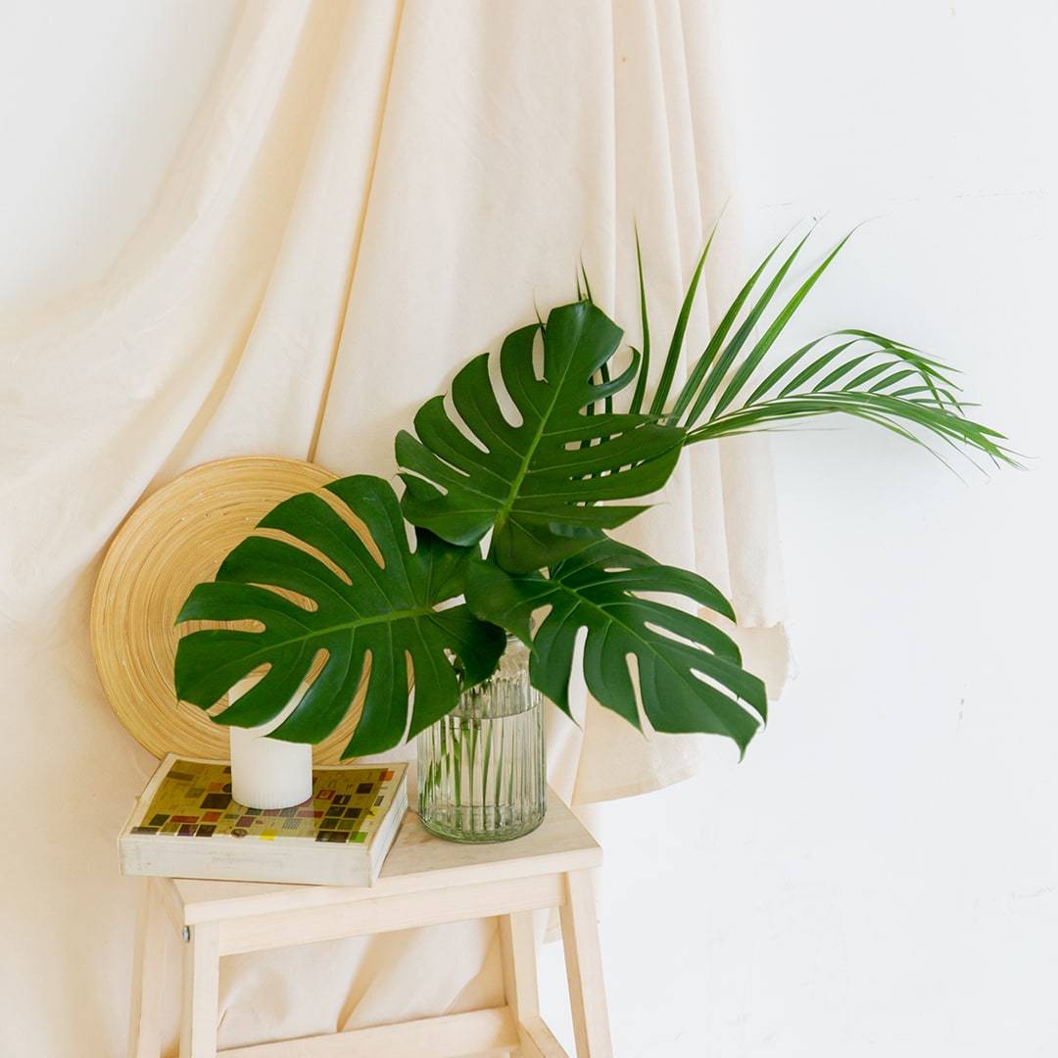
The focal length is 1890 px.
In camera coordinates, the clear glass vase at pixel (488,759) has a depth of 1.63 meters.
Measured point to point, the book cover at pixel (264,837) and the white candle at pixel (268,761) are 0.07 meters apart.
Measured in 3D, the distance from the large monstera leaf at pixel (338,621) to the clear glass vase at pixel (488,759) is 0.20 meters.
